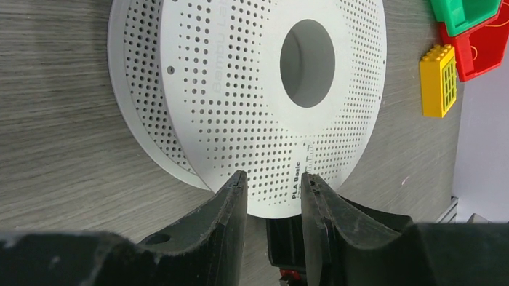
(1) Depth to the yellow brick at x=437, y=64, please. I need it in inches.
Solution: 18.3 in
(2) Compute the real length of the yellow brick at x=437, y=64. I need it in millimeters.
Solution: 114 mm
